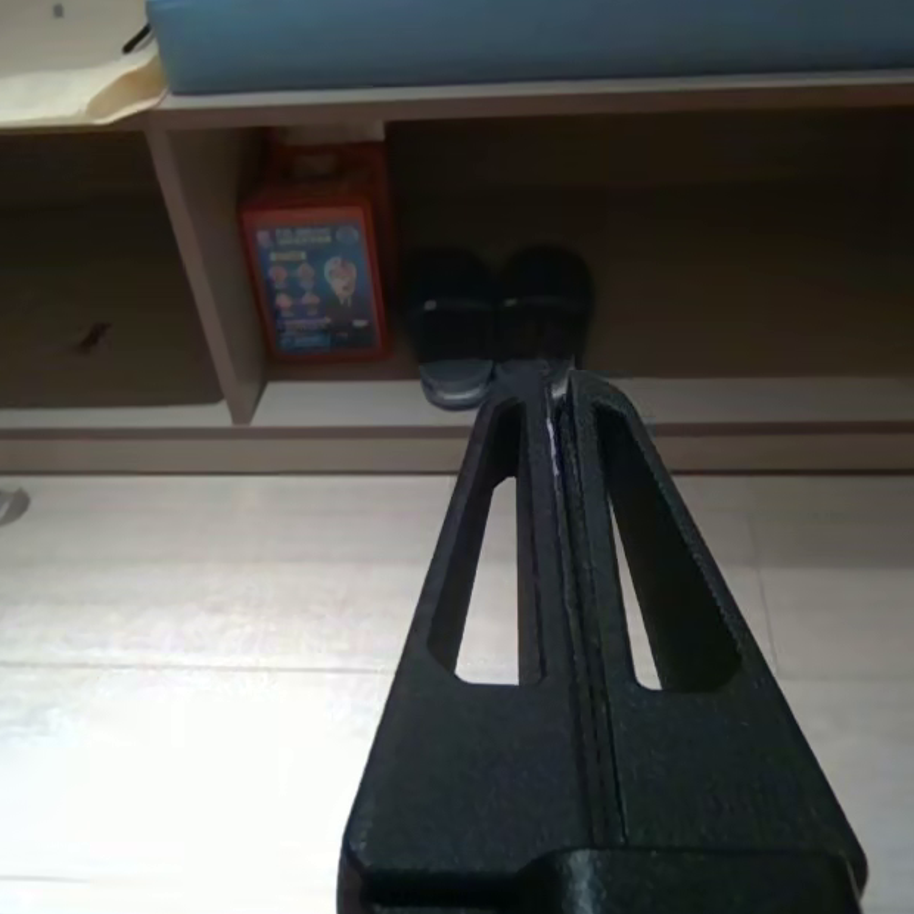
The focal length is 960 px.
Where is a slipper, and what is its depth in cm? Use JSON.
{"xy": [450, 286], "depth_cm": 112.4}
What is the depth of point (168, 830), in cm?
78.3
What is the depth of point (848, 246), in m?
1.194
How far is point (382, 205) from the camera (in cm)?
103.9
